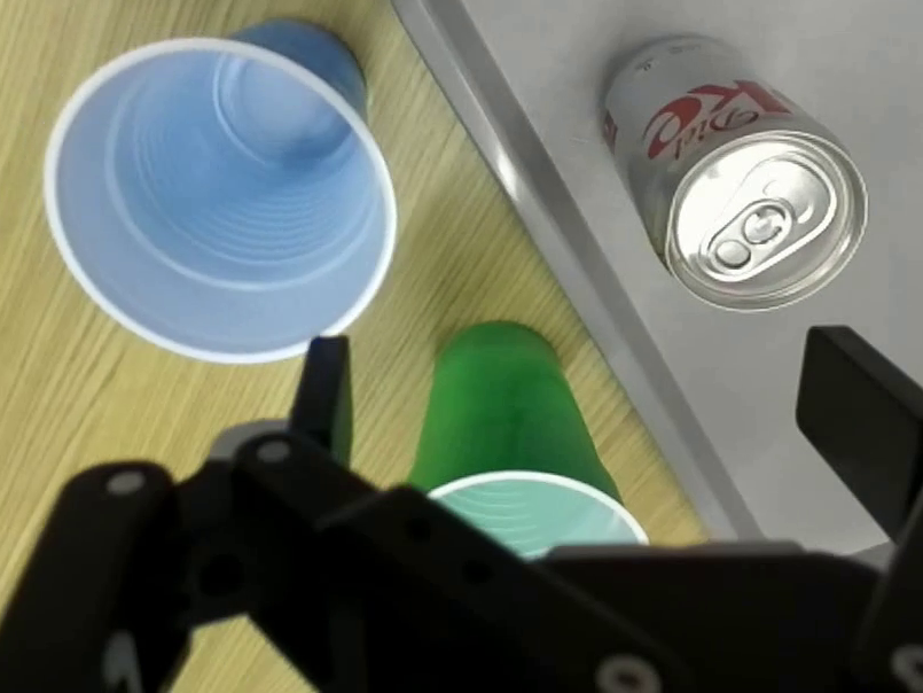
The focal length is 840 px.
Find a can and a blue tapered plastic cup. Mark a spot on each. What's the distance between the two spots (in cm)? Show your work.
Can: at (740, 172), depth ~ 22.0 cm
Blue tapered plastic cup: at (220, 207), depth ~ 29.5 cm
Gap in the image plane ~ 15.3 cm
Depth gap = 29.5 - 22.0 = 7.5 cm
Distance = sqrt(gap in the image plane**2 + depth gap**2) = sqrt(15.3**2 + 7.5**2) = 17.0 cm
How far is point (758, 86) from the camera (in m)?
0.246
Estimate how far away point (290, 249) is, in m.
0.283
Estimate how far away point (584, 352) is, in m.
0.377
